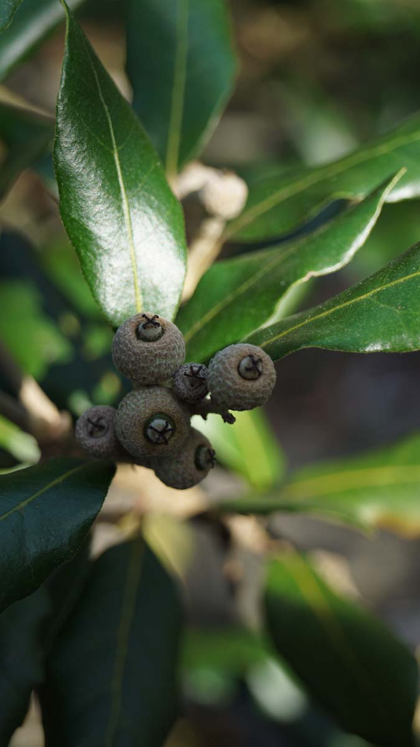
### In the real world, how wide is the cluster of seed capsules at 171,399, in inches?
approximately 1.3 inches

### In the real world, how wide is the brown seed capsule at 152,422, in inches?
approximately 0.5 inches

